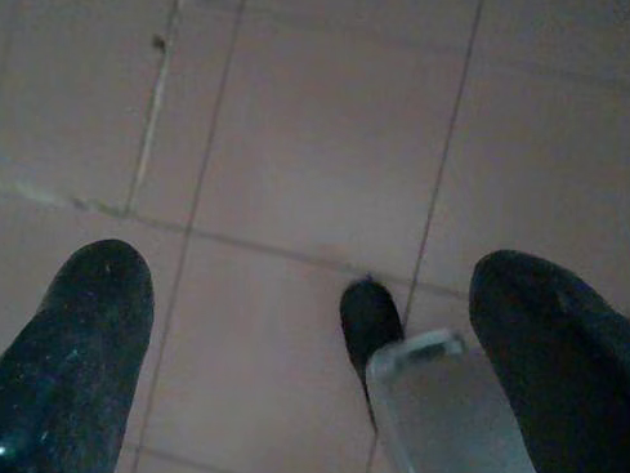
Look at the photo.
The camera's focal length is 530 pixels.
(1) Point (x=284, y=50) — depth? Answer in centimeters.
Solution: 65.7
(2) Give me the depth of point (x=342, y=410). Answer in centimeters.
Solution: 64.9
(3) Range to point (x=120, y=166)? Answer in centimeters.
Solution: 65.8
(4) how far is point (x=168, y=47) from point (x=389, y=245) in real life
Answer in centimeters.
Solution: 37.6
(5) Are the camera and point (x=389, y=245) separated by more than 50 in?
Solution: No
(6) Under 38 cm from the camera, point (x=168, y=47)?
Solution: No
